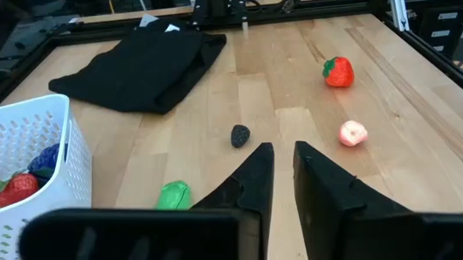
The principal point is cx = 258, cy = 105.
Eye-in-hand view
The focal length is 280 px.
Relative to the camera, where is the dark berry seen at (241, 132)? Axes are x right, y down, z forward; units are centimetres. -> (-2.1, 3.2, 34.2)
